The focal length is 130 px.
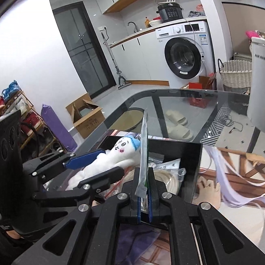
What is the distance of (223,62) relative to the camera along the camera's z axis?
2.639 feet

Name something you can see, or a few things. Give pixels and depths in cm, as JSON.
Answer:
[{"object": "printed anime-style mat", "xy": [236, 175], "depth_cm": 15.0}, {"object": "open black box", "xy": [194, 163], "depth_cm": 15.9}, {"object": "flat grey printed pouch", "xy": [143, 161], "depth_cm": 9.4}]

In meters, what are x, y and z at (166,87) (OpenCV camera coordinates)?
(0.473, -0.642, 1.645)

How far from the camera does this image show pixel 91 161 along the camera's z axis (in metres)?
0.168

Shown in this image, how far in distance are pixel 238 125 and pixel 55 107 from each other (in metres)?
1.620

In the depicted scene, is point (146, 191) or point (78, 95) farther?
point (78, 95)

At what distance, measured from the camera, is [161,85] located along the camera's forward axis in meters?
1.746

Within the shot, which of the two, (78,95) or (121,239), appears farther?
(78,95)

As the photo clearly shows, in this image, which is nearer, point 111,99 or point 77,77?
point 77,77

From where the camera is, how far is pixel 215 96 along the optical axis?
367 mm

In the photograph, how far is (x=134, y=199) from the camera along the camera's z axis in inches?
3.02

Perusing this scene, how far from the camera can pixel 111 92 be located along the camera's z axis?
7.626 feet

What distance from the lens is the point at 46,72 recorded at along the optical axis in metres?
1.060

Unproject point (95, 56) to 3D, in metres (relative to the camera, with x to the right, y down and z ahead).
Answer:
(-0.706, -1.407, 1.935)

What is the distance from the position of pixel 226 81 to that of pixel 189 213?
1.052m

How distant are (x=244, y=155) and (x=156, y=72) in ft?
5.698

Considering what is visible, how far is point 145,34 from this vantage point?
127.7cm

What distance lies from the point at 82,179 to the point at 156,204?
104 millimetres
